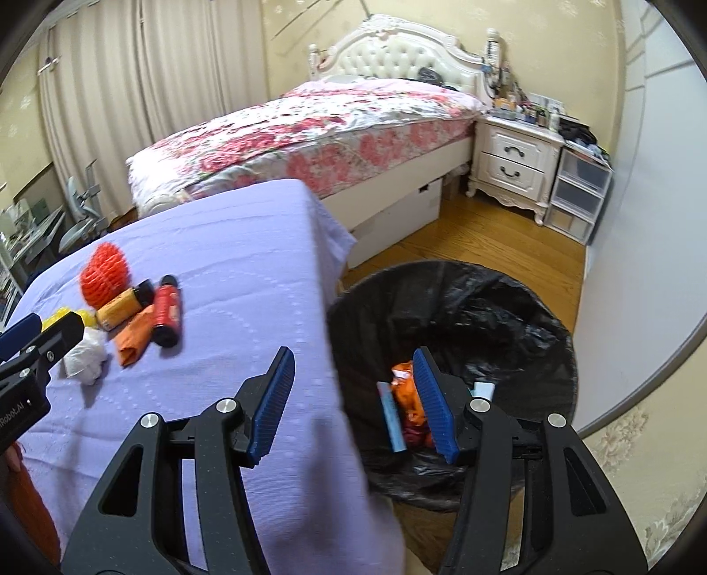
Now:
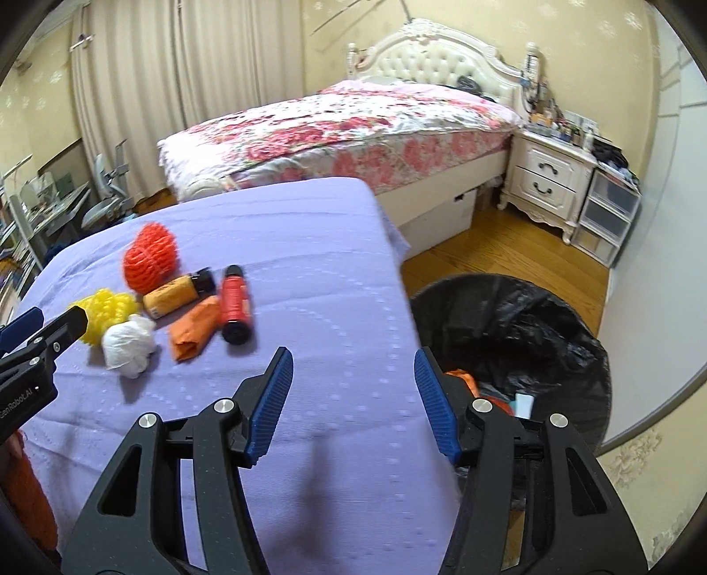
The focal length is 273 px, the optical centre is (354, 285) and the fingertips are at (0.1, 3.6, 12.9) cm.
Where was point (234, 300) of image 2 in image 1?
[163, 306]
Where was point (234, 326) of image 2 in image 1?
[161, 330]
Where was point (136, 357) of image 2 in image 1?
[89, 365]
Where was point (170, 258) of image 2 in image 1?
[120, 274]
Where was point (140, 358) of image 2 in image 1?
[94, 366]
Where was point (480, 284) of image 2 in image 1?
[424, 271]
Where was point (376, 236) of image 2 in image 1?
[299, 234]
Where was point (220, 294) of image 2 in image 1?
[155, 303]
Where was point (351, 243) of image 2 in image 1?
[274, 243]
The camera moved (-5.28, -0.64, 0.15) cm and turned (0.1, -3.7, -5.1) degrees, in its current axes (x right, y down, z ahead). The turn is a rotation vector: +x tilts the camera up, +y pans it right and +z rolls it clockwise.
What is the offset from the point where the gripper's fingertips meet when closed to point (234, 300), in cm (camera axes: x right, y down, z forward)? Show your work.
In image 1: (163, 306)
Lens distortion: too large to triangulate
Depth: about 18.2 cm
Right of the camera: about -8.6 cm
Down from the camera: about 1.0 cm
Offset = (right, down, depth) - fingertips = (-8.6, 1.0, 18.2) - (0.1, 3.6, 12.9) = (-8.7, -2.6, 5.3) cm
Would closing now pinch that exact spot? no
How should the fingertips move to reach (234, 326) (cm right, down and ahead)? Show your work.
In image 1: (161, 330)
Lens distortion: too large to triangulate
Depth: about 16.8 cm
Right of the camera: about -8.0 cm
Down from the camera: about 2.7 cm
Offset = (right, down, depth) - fingertips = (-8.0, 2.7, 16.8) - (0.1, 3.6, 12.9) = (-8.1, -0.9, 3.9) cm
Would closing now pinch that exact spot? no
